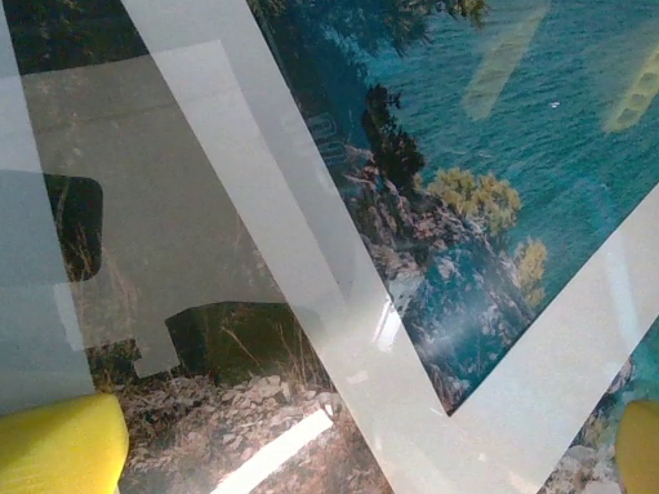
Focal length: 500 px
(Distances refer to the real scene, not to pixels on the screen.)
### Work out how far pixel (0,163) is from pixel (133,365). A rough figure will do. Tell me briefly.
From pixel (0,163) to pixel (133,365) it is 4 centimetres.

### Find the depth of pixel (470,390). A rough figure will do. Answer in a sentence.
The distance between the camera and pixel (470,390) comes out to 15 centimetres.

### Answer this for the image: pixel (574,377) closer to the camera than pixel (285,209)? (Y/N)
N

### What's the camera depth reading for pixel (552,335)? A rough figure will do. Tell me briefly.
Pixel (552,335) has a depth from the camera of 17 centimetres.

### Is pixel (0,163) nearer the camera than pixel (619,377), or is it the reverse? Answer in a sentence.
The nearer to the camera, of pixel (0,163) and pixel (619,377), is pixel (0,163).

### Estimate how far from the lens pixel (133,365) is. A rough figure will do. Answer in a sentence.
From the viewpoint of this photo, pixel (133,365) is 10 centimetres away.

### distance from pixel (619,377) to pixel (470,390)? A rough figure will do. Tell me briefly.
Going straight from pixel (619,377) to pixel (470,390) covers 9 centimetres.

